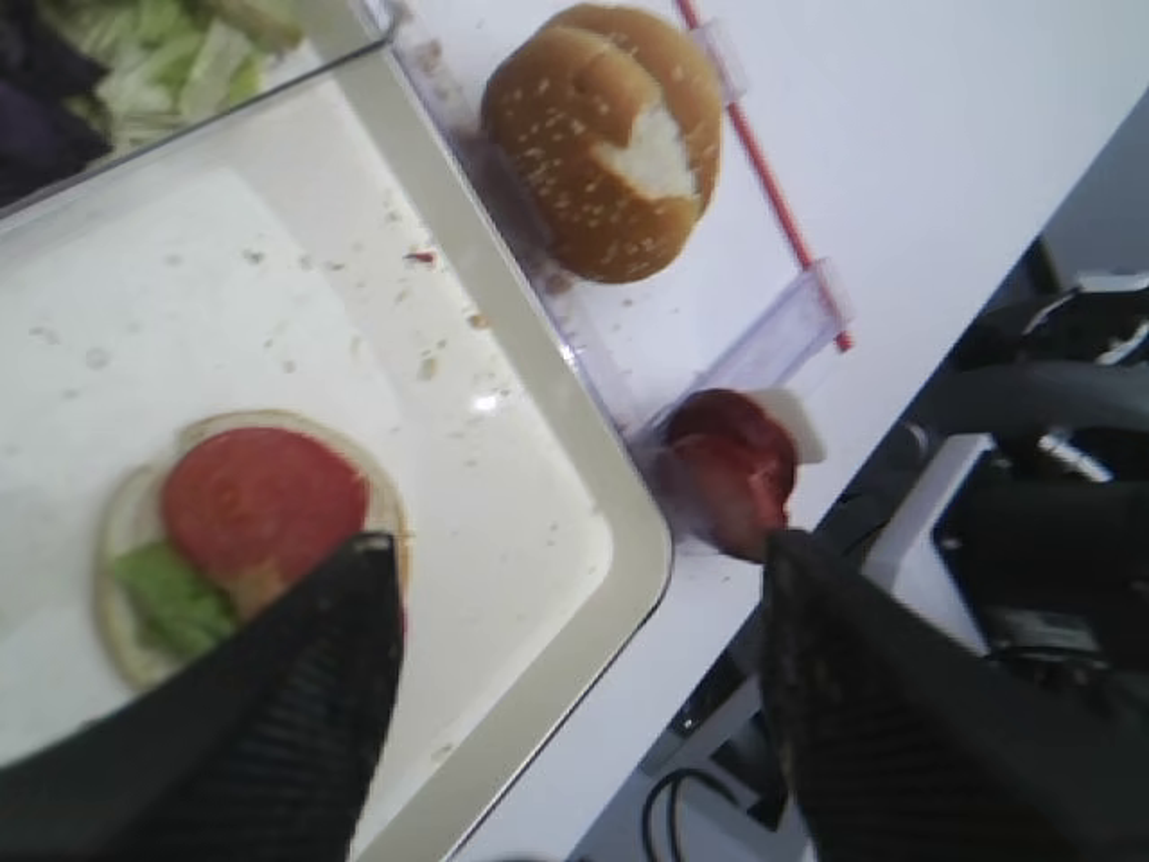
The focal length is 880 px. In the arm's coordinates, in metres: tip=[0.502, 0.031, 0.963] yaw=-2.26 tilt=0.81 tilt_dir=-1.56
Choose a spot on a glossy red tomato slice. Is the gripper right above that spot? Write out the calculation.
Glossy red tomato slice: pixel (261, 501)
Where the gripper would land: (221, 545)
Error right in the image ~ 0.010 m
Error up in the image ~ 0.010 m
Image right, in the arm's axes = (cos(yaw), sin(yaw)) = (cos(-2.26), sin(-2.26)) = (-0.636, -0.772)
Image up, in the arm's axes = (-sin(yaw), cos(yaw)) = (0.772, -0.636)
Move = error right * image right + error up * image up = 0.010 * (-0.636, -0.772) + 0.010 * (0.772, -0.636) = (0.001, -0.014) m
Target = tip + move = (0.502, 0.031) + (0.001, -0.014) = (0.503, 0.017) m
Distance to move = sqrt(0.001**2 + (-0.014)**2) = 0.014 m
Lined up (within 0.02 m)? 0.014 < 0.02, so yes
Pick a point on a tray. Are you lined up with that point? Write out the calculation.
Tray: pixel (228, 270)
Where the gripper would land: (221, 545)
Error right in the image ~ 0.006 m
Error up in the image ~ 0.081 m
Image right, in the arm's axes = (cos(yaw), sin(yaw)) = (cos(-2.26), sin(-2.26)) = (-0.636, -0.772)
Image up, in the arm's axes = (-sin(yaw), cos(yaw)) = (0.772, -0.636)
Move = error right * image right + error up * image up = 0.006 * (-0.636, -0.772) + 0.081 * (0.772, -0.636) = (0.059, -0.056) m
Target = tip + move = (0.502, 0.031) + (0.059, -0.056) = (0.561, -0.025) m
Distance to move = sqrt(0.059**2 + (-0.056)**2) = 0.081 m
Lined up (within 0.02 m)? 0.081 >= 0.02, so no
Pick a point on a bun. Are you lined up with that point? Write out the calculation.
Bun: pixel (604, 108)
Where the gripper would land: (221, 545)
Error right in the image ~ 0.095 m
Error up in the image ~ 0.131 m
Image right, in the arm's axes = (cos(yaw), sin(yaw)) = (cos(-2.26), sin(-2.26)) = (-0.636, -0.772)
Image up, in the arm's axes = (-sin(yaw), cos(yaw)) = (0.772, -0.636)
Move = error right * image right + error up * image up = 0.095 * (-0.636, -0.772) + 0.131 * (0.772, -0.636) = (0.041, -0.157) m
Target = tip + move = (0.502, 0.031) + (0.041, -0.157) = (0.543, -0.126) m
Distance to move = sqrt(0.041**2 + (-0.157)**2) = 0.162 m
Lined up (within 0.02 m)? 0.162 >= 0.02, so no
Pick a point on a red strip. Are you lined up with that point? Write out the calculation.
Red strip: pixel (803, 255)
Where the gripper would land: (221, 545)
Error right in the image ~ 0.292 m
Error up in the image ~ 0.132 m
Image right, in the arm's axes = (cos(yaw), sin(yaw)) = (cos(-2.26), sin(-2.26)) = (-0.636, -0.772)
Image up, in the arm's axes = (-sin(yaw), cos(yaw)) = (0.772, -0.636)
Move = error right * image right + error up * image up = 0.292 * (-0.636, -0.772) + 0.132 * (0.772, -0.636) = (-0.084, -0.309) m
Target = tip + move = (0.502, 0.031) + (-0.084, -0.309) = (0.418, -0.278) m
Distance to move = sqrt((-0.084)**2 + (-0.309)**2) = 0.320 m
Lined up (within 0.02 m)? 0.320 >= 0.02, so no
